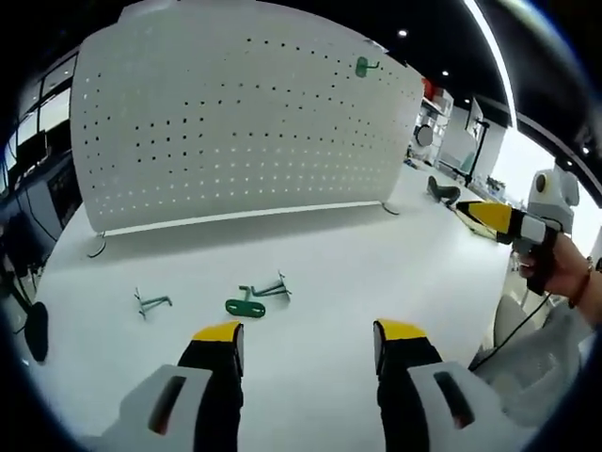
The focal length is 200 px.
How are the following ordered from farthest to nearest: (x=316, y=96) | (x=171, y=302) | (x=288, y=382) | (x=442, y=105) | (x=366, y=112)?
1. (x=442, y=105)
2. (x=366, y=112)
3. (x=316, y=96)
4. (x=171, y=302)
5. (x=288, y=382)

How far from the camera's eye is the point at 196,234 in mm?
296

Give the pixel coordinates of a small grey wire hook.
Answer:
(149, 304)

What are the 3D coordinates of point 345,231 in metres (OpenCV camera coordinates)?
(0.078, 0.001, 0.385)

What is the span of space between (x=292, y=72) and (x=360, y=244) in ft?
1.052

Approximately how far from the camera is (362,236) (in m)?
0.380

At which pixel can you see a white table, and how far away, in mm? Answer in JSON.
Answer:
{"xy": [376, 273], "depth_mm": 302}

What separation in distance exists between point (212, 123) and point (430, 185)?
2.671ft

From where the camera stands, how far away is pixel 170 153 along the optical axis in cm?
23.0

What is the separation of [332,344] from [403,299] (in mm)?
137

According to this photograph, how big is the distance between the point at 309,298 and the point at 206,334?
171 millimetres

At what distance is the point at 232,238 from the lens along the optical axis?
1.008 ft

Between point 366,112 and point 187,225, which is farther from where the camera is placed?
point 366,112

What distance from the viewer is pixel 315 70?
0.245 metres

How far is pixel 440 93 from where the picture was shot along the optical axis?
304.1cm

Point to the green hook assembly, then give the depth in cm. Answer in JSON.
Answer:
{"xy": [246, 308], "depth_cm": 19.8}

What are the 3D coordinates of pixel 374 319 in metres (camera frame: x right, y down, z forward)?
(0.089, 0.115, 0.229)

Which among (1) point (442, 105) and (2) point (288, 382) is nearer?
(2) point (288, 382)

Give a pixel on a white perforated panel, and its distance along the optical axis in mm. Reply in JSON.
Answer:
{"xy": [235, 122], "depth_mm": 253}

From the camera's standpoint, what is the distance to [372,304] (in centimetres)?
24.9

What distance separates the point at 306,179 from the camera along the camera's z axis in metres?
0.376
